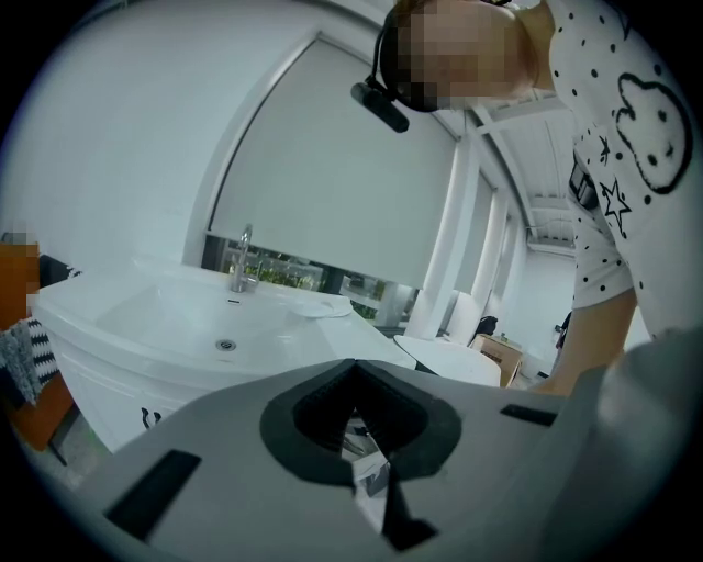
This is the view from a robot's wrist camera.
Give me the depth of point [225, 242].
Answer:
Somewhere near 0.783 m.
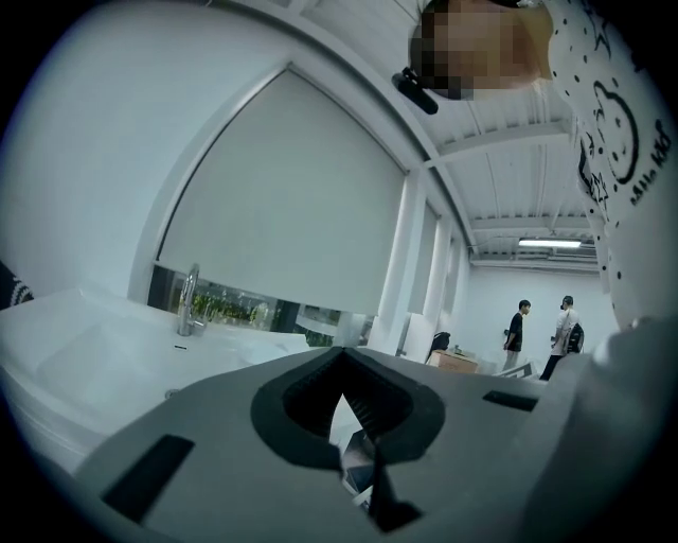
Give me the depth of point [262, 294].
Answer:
Somewhere near 0.767 m.
